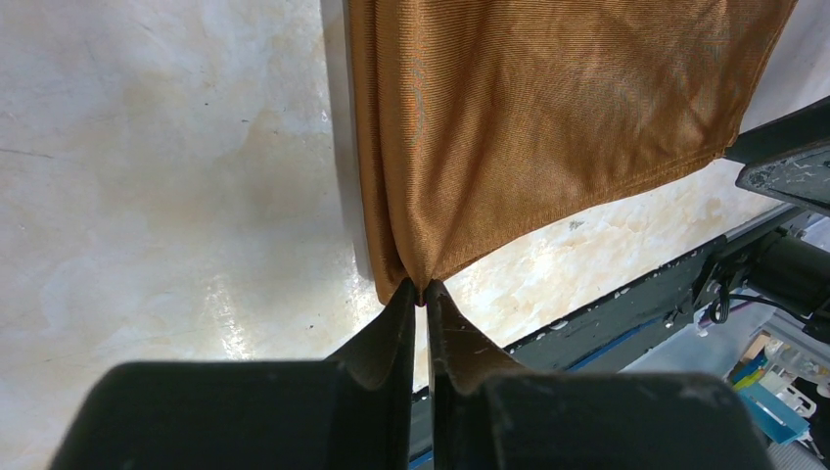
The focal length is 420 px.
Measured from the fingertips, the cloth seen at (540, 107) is 3 in away.
